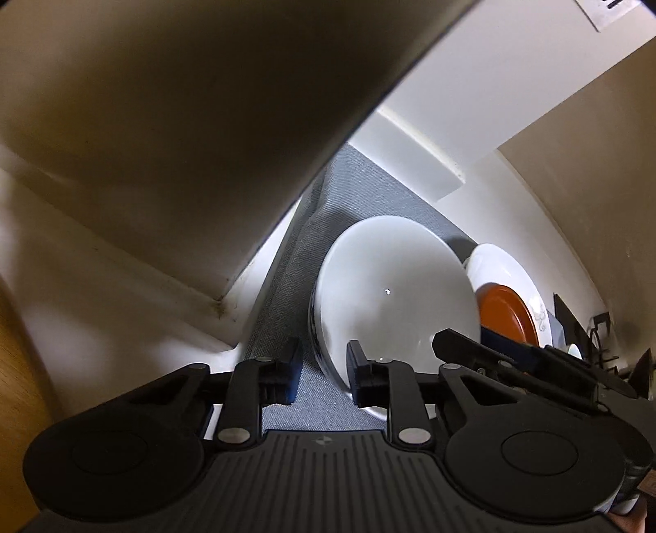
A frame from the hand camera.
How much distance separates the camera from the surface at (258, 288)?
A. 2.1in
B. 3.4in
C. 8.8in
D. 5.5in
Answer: D.
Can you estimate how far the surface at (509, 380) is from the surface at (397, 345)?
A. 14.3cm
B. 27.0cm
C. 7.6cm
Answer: C.
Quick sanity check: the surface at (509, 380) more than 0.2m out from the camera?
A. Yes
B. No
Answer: B.
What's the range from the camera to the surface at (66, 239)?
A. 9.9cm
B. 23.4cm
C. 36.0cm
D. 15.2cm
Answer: A.
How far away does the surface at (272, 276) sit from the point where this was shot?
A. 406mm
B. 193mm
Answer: B.
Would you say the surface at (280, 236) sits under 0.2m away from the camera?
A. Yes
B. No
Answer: A.
